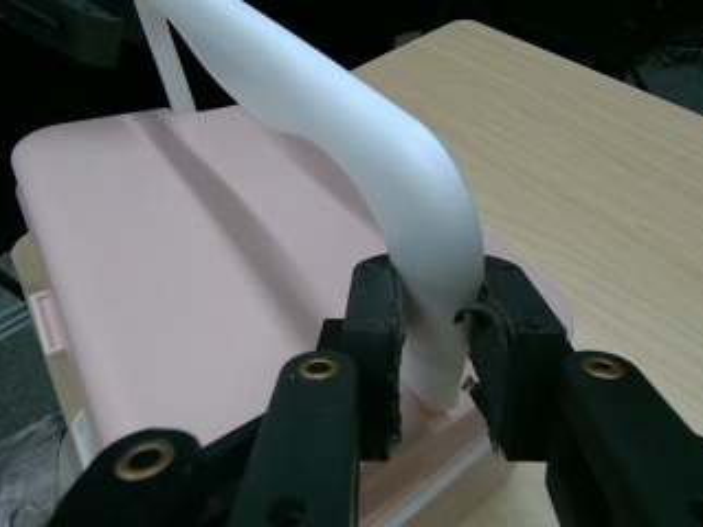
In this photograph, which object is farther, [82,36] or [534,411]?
[82,36]

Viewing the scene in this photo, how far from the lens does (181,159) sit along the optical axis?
230 millimetres

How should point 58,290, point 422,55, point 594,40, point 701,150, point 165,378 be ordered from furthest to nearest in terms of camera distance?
point 594,40
point 422,55
point 701,150
point 58,290
point 165,378

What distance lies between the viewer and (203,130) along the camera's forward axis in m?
0.250

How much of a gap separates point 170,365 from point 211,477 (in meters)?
0.082

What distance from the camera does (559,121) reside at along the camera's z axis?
46.6 centimetres

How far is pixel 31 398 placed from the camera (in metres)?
1.093

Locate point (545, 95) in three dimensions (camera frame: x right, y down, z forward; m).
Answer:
(0.210, -0.182, 0.497)

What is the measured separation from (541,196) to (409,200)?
356 millimetres

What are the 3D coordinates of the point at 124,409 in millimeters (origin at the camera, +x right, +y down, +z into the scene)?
(-56, 36, 124)

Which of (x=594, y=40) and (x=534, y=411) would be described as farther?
(x=594, y=40)

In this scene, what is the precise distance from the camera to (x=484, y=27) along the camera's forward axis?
2.000ft

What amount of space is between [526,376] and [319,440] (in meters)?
0.035

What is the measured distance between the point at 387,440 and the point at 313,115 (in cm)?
6.7

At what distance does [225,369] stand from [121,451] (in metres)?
0.078

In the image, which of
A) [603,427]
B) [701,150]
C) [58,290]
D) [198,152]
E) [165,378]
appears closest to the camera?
[603,427]

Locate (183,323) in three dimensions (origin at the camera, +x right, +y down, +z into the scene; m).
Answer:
(-0.054, 0.020, 0.159)

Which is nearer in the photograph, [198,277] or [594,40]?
[198,277]

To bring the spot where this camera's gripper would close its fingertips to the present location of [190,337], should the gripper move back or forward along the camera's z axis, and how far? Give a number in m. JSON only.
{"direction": "forward", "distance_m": 0.042}

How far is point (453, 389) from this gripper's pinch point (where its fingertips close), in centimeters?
3.0

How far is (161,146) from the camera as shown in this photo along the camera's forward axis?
0.237 meters

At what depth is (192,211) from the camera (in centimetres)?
20.2

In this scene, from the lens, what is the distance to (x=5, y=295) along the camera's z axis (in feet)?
4.234

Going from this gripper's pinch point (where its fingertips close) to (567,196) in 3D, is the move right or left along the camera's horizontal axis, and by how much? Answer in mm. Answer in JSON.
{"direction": "right", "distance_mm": 170}

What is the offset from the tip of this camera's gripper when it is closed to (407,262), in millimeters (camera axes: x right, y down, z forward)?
(-8, -7, -18)

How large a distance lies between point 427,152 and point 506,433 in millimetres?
51

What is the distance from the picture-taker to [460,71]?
0.550 m
